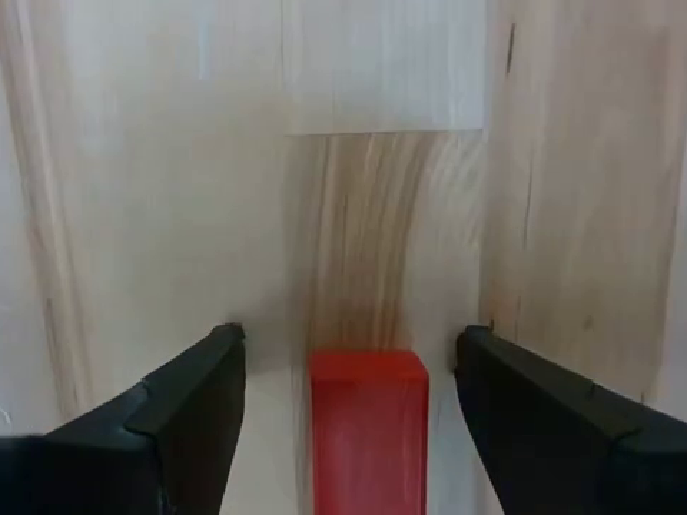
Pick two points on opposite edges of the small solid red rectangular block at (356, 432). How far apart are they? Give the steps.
True span ≈ 2.1 cm
Edge pixels: (312, 432), (427, 432)
Span in the image = 427 - 312 = 115 px
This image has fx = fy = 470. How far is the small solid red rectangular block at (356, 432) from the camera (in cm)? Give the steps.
Distance from the camera = focal length * true span / span in the image = 470 * 2.1 / 115 = 8.6 cm
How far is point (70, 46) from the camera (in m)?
0.082
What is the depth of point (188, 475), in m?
0.069
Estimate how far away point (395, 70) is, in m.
0.082
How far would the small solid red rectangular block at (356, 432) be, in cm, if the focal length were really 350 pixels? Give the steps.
Distance from the camera = focal length * true span / span in the image = 350 * 2.1 / 115 = 6.4 cm
